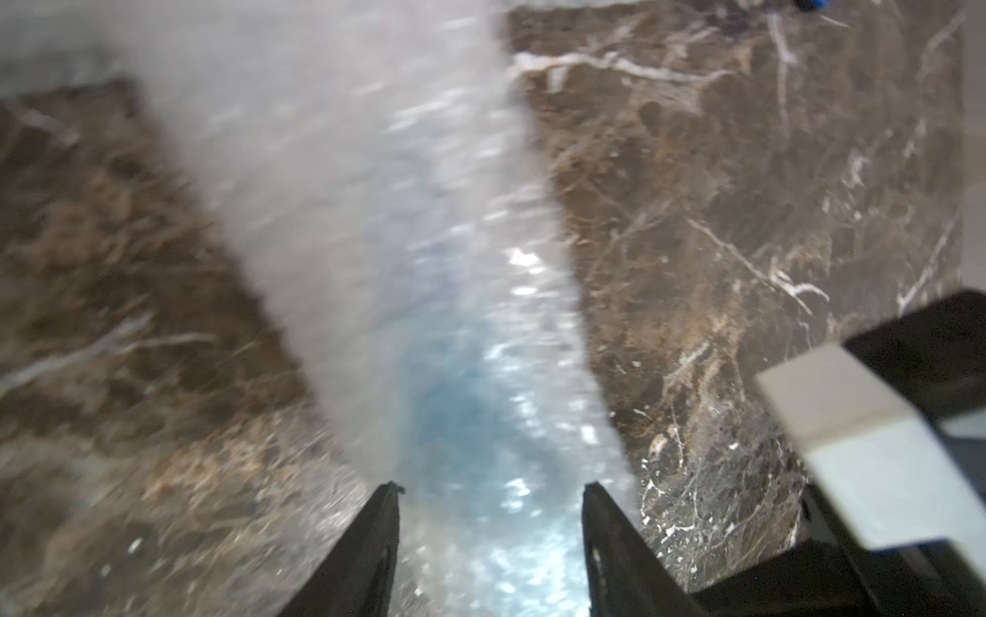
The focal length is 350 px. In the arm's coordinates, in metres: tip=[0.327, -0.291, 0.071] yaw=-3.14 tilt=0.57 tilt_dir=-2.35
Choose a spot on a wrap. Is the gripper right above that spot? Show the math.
Wrap: pixel (459, 405)
Where the gripper would land: (433, 425)
Error right in the picture: about 0.011 m
Error up in the picture: about 0.006 m
Picture right, in the arm's axes = (cos(yaw), sin(yaw)) = (cos(-3.14), sin(-3.14)) = (-1.000, -0.002)
Picture up, in the arm's axes = (-sin(yaw), cos(yaw)) = (0.002, -1.000)
Move = error right * picture right + error up * picture up = 0.011 * (-1.000, -0.002) + 0.006 * (0.002, -1.000) = (-0.011, -0.006) m
Goal = tip + move = (0.327, -0.291) + (-0.011, -0.006) = (0.316, -0.297) m
Length of the move = sqrt((-0.011)^2 + (-0.006)^2) = 0.013 m
Lined up (within 0.02 m)? 0.013 < 0.02, so yes
